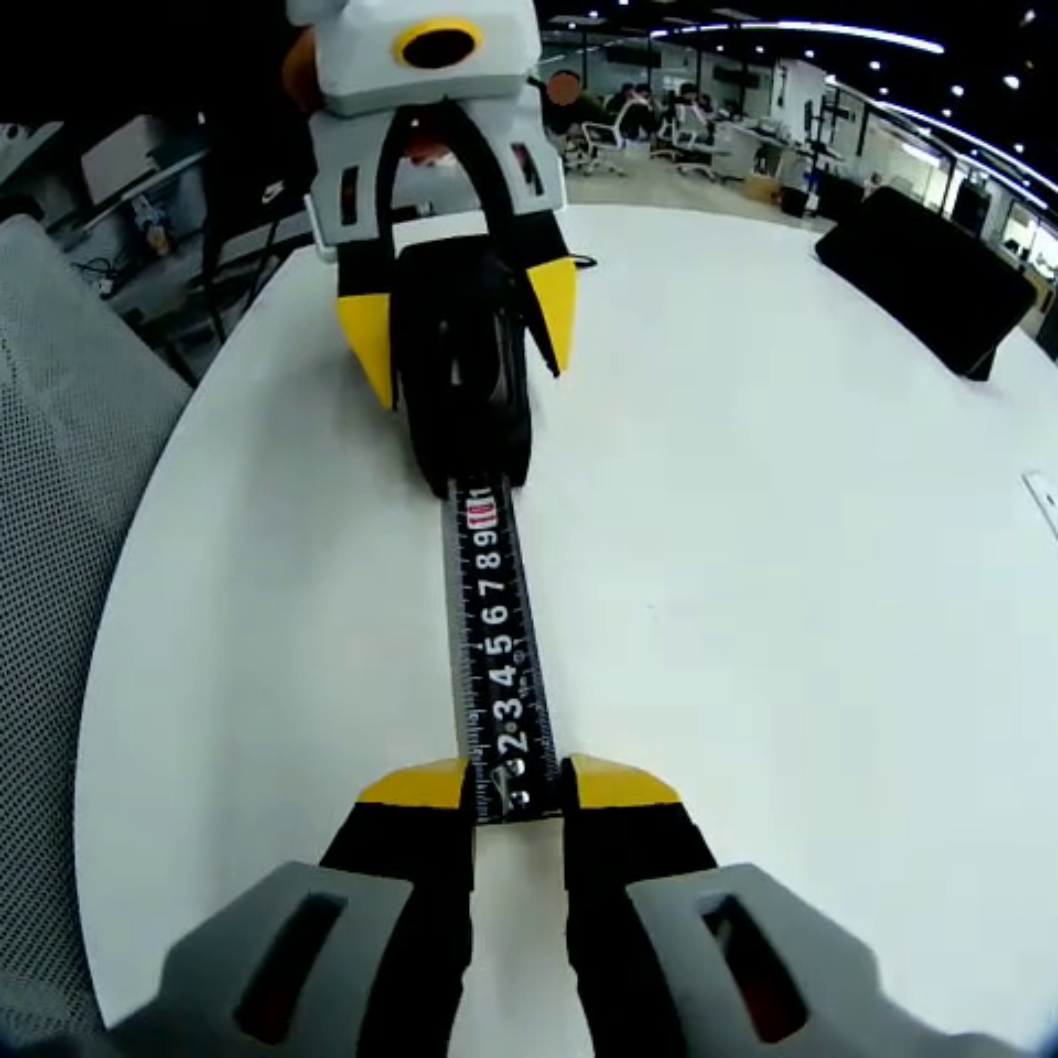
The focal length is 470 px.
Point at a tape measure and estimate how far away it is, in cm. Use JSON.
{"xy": [514, 761], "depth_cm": 11.7}
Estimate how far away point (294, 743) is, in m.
0.131
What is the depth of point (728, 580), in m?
0.155
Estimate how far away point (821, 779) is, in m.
0.111
